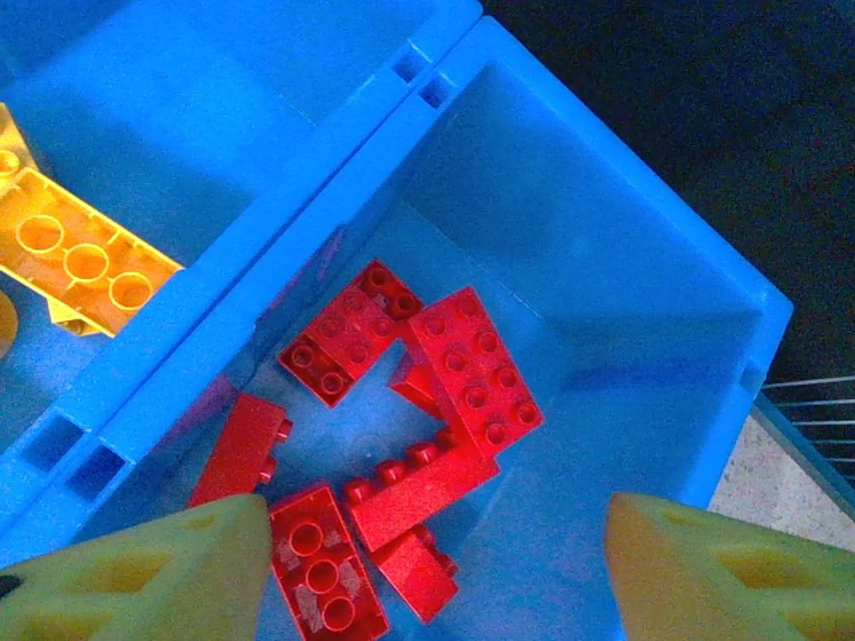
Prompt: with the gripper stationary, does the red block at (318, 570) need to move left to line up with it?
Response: no

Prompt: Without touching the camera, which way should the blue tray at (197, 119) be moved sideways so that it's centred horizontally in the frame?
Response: right

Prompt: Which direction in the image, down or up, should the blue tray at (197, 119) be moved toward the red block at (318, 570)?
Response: down

